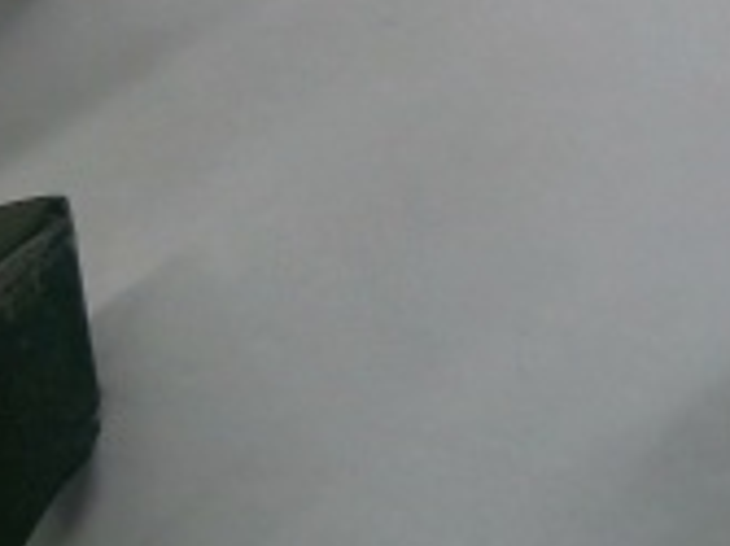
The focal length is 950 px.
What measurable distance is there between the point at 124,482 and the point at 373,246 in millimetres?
35

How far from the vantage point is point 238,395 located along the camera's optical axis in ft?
0.33

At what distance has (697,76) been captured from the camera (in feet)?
0.37

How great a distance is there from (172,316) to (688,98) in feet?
0.21

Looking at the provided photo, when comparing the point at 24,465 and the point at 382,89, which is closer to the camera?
the point at 24,465

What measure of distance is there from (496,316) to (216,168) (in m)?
0.04

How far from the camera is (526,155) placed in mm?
109

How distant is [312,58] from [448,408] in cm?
4.7

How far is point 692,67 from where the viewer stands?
0.371ft

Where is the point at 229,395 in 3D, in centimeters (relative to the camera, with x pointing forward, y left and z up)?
(10.0, 1.4, -1.3)

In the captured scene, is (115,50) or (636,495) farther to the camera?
(115,50)

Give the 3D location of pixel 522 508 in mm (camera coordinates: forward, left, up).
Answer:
(93, -16, -23)

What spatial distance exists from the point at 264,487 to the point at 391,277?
0.03 metres

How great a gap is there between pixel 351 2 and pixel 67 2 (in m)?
0.04

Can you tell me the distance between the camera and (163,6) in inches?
4.75

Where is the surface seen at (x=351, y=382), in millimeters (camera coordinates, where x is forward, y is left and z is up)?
(99, 1, -11)

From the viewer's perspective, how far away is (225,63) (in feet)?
0.38

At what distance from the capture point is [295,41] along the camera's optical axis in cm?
11.8

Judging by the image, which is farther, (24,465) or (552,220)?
(552,220)

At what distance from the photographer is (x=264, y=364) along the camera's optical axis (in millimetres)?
101

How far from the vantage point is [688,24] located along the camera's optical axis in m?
0.12
